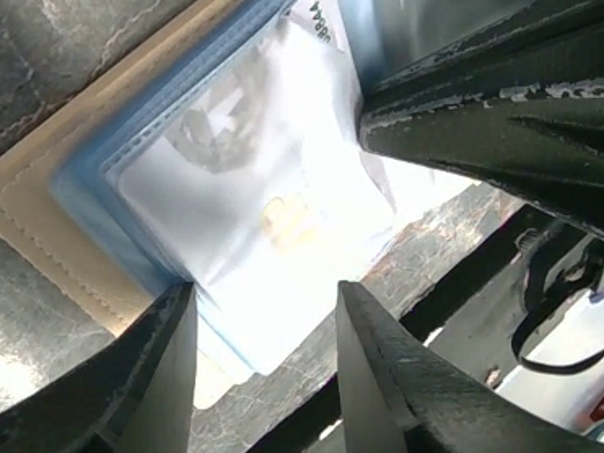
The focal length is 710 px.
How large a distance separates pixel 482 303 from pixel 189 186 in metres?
0.199

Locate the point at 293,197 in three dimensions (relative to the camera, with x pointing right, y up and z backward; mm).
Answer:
(-2, 6, -155)

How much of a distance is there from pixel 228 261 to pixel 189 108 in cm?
4.0

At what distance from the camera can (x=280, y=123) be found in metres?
0.139

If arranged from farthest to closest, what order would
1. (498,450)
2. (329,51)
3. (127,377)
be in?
(329,51)
(127,377)
(498,450)

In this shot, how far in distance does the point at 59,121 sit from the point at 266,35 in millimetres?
39

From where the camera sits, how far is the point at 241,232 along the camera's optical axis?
148 millimetres

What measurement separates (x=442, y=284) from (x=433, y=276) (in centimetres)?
2.6

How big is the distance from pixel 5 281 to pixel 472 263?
20.0cm

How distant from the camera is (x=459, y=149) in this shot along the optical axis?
14.8 cm

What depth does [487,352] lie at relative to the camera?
1.102 ft

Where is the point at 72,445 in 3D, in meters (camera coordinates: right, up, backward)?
(-0.021, -0.020, -0.065)

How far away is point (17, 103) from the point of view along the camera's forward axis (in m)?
0.107

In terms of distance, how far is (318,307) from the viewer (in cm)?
18.5

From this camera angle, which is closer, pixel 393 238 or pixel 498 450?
pixel 498 450

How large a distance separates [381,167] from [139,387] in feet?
0.321

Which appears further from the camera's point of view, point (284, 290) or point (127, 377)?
point (284, 290)

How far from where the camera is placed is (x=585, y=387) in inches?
22.47

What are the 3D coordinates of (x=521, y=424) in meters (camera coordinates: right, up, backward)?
(0.023, -0.021, -0.076)

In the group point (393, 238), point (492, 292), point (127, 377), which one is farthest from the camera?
point (492, 292)

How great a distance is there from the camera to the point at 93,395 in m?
0.085

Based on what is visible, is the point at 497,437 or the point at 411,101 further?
the point at 411,101

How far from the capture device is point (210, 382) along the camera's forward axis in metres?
0.191
